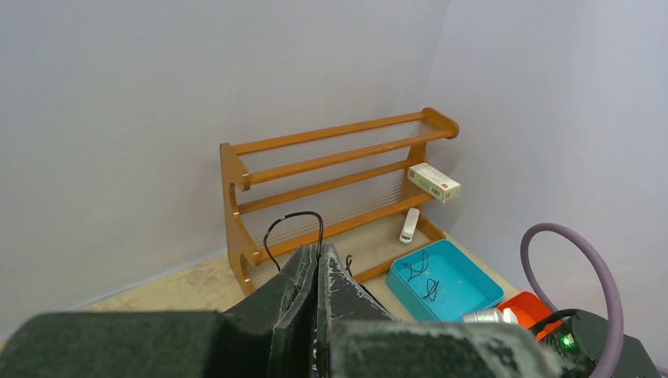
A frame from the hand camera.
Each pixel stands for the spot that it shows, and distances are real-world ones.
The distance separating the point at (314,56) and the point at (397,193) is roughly 43.1 cm.
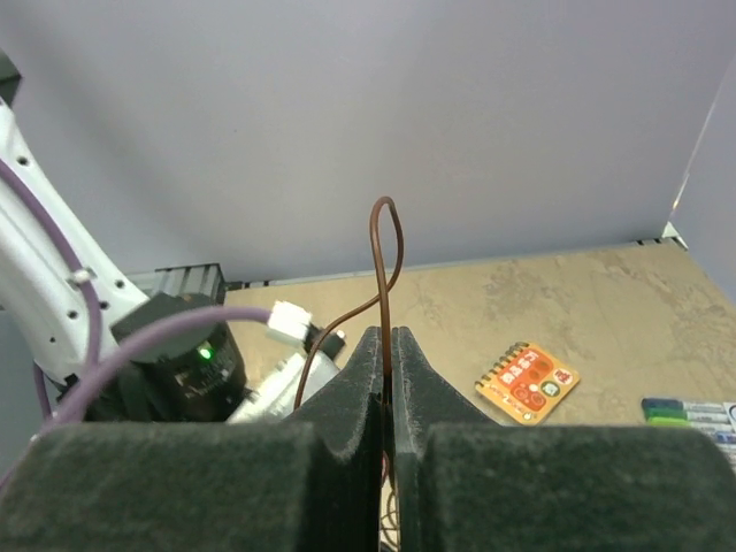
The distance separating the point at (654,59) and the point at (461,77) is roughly 25.6 cm.
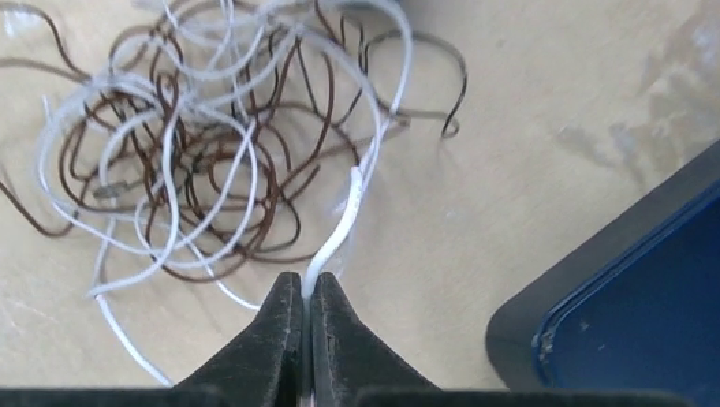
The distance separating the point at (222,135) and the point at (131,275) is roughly 7.6 cm.
